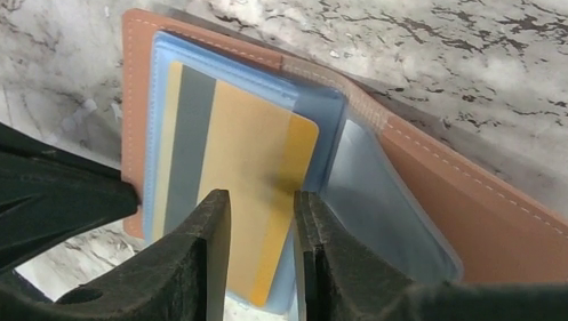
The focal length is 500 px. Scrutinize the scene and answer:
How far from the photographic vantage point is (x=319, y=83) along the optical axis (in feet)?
0.495

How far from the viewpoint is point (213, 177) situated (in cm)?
17.2

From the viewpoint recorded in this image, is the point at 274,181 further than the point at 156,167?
No

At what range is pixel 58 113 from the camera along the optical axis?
0.805 ft

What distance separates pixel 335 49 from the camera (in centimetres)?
14.7

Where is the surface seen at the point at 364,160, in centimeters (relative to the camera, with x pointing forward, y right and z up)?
(14.0, 2.2, 0.0)

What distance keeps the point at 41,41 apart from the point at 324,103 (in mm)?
158

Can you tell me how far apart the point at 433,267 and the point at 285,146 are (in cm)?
5.5

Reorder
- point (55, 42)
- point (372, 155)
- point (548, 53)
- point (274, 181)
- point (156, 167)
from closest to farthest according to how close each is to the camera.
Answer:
point (548, 53) → point (372, 155) → point (274, 181) → point (156, 167) → point (55, 42)

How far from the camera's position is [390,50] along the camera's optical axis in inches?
5.42

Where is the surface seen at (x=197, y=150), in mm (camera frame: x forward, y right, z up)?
(170, -30, 4)

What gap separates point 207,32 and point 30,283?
10.92 inches

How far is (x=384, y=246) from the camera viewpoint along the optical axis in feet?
0.446

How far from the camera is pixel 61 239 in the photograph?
20.0 centimetres

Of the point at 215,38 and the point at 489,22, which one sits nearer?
the point at 489,22

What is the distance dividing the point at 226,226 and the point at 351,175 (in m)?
0.039

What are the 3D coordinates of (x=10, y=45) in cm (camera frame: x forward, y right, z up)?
(24.7, -13.8, 5.8)

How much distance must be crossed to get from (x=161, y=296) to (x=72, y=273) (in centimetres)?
26.3

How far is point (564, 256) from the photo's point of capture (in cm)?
11.5

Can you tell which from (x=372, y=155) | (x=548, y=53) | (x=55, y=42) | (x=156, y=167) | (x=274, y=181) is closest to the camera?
(x=548, y=53)

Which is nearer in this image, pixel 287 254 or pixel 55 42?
pixel 287 254

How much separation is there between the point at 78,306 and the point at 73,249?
0.246 meters

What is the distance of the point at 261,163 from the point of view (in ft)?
0.521
